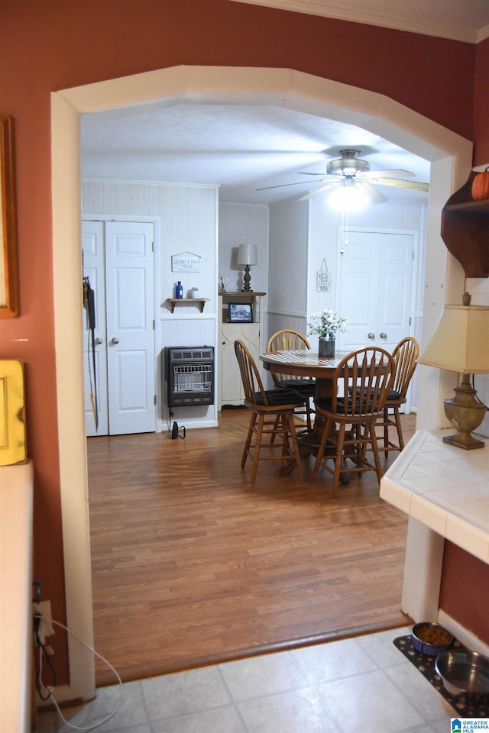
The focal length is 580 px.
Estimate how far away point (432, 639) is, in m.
2.305
